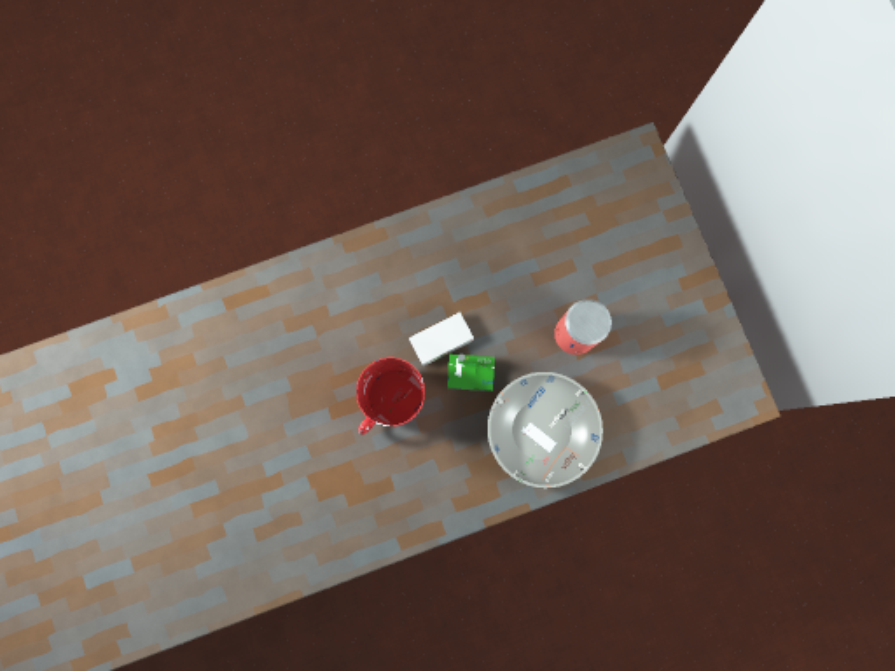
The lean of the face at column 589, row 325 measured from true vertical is 90°.
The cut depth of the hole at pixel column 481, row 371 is 4 millimetres.
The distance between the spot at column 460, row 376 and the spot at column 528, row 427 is 132 millimetres.
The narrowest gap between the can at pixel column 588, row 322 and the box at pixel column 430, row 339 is 128 millimetres.
